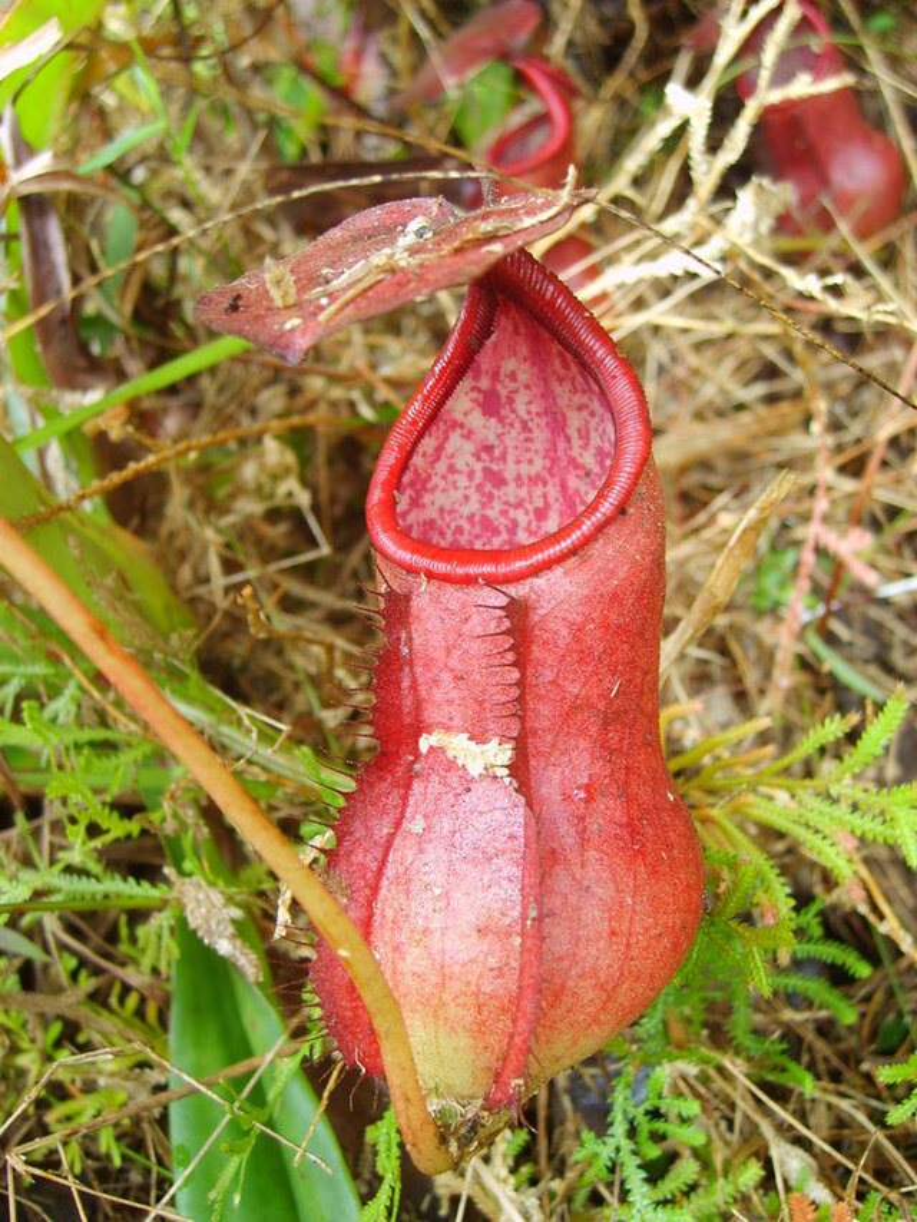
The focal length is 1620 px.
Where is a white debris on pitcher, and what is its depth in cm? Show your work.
Location: (472, 752)
Edges: (420, 737), (510, 762)
Apparent size = sqrt((510 - 420)^2 + (762 - 737)^2) = 93 px
Real size: about 1.3 cm
Distance = focal length * real size / apparent size = 1620 * 1.3 / 93 = 22.6 cm
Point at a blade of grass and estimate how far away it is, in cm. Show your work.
Location: (135, 390)
Edges: (15, 444), (247, 341)
Apparent size = sqrt((247 - 15)^2 + (444 - 341)^2) = 254 px
Real size: about 4.6 cm
Distance = focal length * real size / apparent size = 1620 * 4.6 / 254 = 29.3 cm
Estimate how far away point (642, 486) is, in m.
0.225
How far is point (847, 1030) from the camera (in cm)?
28.9
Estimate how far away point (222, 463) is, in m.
0.347
